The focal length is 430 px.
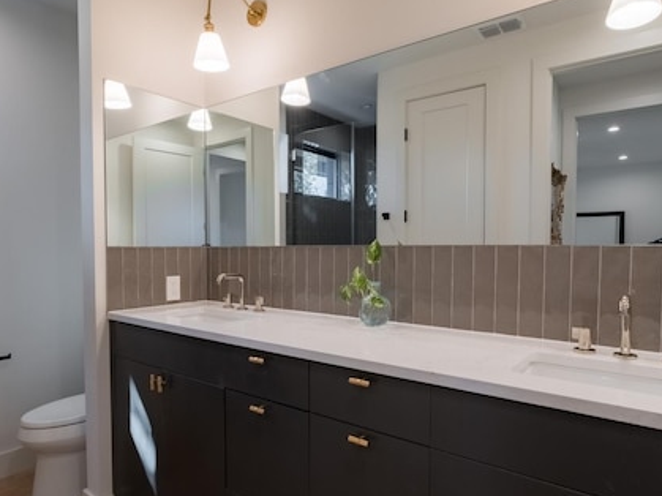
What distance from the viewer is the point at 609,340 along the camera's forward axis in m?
1.28

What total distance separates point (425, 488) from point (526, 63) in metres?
1.34

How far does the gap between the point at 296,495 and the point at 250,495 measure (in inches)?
8.6

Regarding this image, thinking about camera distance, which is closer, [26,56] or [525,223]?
[525,223]

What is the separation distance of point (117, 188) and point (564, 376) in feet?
6.48

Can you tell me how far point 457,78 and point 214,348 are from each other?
1.32 metres

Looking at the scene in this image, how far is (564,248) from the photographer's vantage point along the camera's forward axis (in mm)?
1364

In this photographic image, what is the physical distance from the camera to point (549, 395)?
2.86 ft

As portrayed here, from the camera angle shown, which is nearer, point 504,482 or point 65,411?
point 504,482

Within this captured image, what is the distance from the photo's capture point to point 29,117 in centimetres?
244

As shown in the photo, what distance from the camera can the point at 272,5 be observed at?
2.12 m

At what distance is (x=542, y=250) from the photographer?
1401mm

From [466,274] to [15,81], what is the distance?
2601 mm

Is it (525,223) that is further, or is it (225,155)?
(225,155)

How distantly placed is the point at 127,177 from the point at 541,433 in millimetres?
2011

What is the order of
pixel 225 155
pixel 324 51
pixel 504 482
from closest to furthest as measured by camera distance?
pixel 504 482
pixel 324 51
pixel 225 155

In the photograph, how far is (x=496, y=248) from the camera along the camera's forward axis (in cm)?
149

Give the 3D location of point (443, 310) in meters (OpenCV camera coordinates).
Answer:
(0.42, 0.23, 1.61)

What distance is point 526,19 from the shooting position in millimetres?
1432

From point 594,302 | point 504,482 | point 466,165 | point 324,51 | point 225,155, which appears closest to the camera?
point 504,482

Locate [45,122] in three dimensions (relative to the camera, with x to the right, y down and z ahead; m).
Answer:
(-1.68, -0.73, 2.50)

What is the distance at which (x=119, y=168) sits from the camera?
2.05 metres

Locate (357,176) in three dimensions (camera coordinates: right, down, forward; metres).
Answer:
(0.11, -0.31, 1.86)
